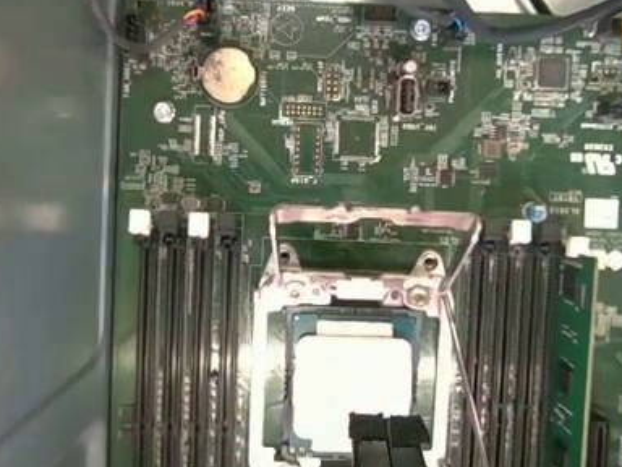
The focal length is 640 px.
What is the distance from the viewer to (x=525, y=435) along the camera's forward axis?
25.0 cm

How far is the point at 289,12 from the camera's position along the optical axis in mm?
238

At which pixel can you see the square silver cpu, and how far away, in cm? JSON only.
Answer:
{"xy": [352, 385], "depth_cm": 24.3}

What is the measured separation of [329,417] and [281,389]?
0.021 meters

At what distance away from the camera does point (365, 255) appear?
9.71 inches

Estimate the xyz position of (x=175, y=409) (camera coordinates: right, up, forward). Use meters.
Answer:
(-0.051, -0.066, 0.250)

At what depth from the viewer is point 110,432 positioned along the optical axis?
25.4 cm

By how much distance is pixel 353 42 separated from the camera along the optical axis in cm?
23.9

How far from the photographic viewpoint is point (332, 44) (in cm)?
23.9

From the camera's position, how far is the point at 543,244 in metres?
0.231

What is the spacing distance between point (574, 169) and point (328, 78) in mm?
102

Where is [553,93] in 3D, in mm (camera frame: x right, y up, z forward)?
(94, 54, 240)

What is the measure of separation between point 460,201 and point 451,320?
0.149 ft

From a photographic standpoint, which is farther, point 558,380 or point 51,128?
point 558,380

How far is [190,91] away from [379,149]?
0.075m

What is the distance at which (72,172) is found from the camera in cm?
20.9

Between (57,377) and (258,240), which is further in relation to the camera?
(258,240)
